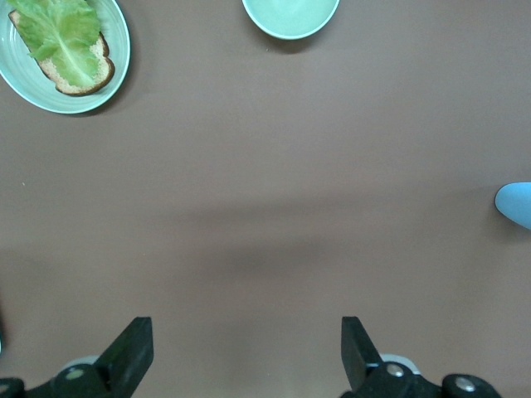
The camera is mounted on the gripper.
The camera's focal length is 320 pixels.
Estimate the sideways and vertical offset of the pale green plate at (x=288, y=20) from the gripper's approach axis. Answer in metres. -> 0.039 right, then 0.299 up
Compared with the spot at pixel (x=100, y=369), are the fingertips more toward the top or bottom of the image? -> top
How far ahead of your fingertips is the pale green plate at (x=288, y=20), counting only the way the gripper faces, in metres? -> 0.325
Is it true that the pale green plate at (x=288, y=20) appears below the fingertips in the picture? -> no
